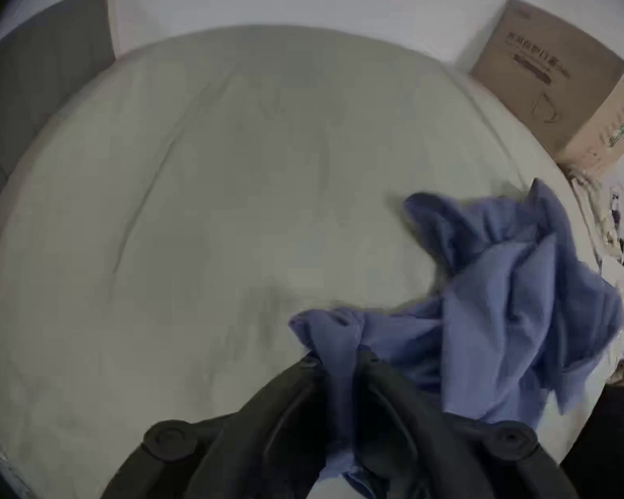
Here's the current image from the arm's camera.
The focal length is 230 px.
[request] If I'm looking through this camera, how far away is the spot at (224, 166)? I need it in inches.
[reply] Looks like 7.1 in.
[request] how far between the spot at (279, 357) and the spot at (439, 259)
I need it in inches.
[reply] They're about 5.5 in apart.
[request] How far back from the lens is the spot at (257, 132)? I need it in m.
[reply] 0.206 m, roughly.
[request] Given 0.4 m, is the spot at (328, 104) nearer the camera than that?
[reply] yes
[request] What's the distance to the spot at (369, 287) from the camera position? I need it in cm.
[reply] About 14.7 cm.
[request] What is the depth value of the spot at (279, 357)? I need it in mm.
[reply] Close to 121 mm.
